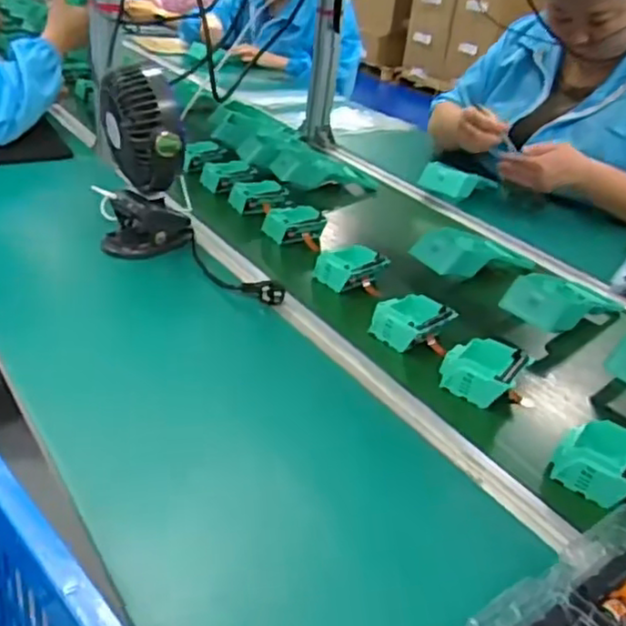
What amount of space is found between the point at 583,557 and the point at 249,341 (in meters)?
0.462

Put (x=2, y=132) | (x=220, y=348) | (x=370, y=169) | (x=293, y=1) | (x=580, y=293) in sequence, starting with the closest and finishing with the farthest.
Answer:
1. (x=220, y=348)
2. (x=580, y=293)
3. (x=2, y=132)
4. (x=370, y=169)
5. (x=293, y=1)

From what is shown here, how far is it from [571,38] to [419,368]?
2.846 ft

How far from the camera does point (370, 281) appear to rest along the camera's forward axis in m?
0.927

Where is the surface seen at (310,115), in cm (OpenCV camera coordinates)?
(-0.5, -44.5, 152.2)

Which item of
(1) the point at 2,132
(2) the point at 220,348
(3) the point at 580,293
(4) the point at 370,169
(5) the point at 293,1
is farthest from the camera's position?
(5) the point at 293,1

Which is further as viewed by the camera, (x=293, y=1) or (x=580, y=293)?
(x=293, y=1)

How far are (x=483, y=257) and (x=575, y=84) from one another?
0.568 metres

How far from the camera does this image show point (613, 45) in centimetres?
128.3

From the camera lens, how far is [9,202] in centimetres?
108.7

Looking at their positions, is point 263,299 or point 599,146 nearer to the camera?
point 263,299

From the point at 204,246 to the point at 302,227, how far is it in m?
0.155

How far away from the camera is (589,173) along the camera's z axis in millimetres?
1219

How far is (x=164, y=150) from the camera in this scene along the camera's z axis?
2.748ft

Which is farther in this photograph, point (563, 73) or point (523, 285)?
point (563, 73)

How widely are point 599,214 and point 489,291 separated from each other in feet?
1.661

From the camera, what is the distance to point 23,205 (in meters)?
1.081

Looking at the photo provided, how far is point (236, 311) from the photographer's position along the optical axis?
0.842 meters

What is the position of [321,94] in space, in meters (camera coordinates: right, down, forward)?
(0.019, -0.478, 1.478)

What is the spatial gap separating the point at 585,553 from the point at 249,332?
1.537 ft

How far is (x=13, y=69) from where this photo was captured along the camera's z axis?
126.7cm

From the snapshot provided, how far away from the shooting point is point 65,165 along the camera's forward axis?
1244 mm

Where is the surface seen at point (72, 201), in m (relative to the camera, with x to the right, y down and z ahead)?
(-0.395, -0.183, 1.110)
